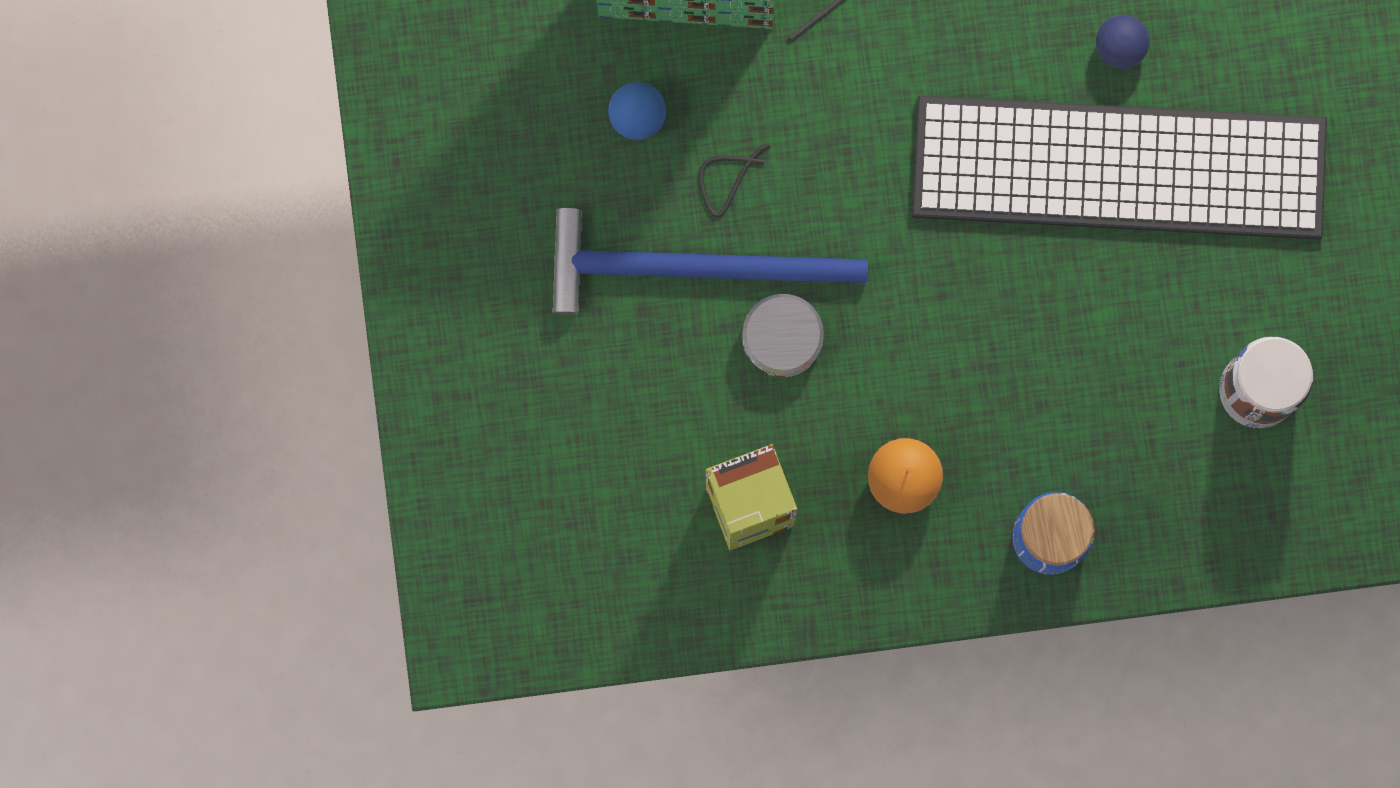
How much distance separates the camera from the can at pixel (x=782, y=335)? (in m)
4.14 meters
which is deeper the box at pixel (x=750, y=497) or the point at (x=244, y=621)
The point at (x=244, y=621)
So how far away from us is the ball at pixel (x=1122, y=41) in this picture? (in m)
4.16 meters
